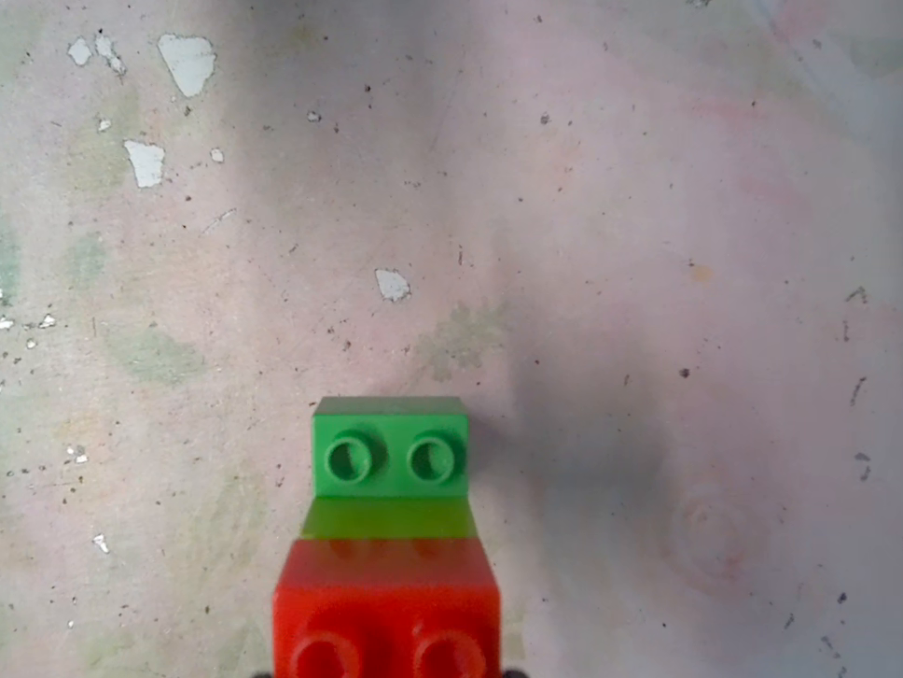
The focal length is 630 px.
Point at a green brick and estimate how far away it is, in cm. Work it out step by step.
Position in the image: (392, 445)
Endpoints: (313, 448), (467, 448)
Size in the image = 467 − 313 = 154 px
Real size ≈ 2.7 cm
Distance from the camera = focal length × real size / size in the image = 630 × 2.7 / 154 = 11.0 cm
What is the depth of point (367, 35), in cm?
22.1
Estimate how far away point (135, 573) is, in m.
0.233
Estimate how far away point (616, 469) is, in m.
0.229
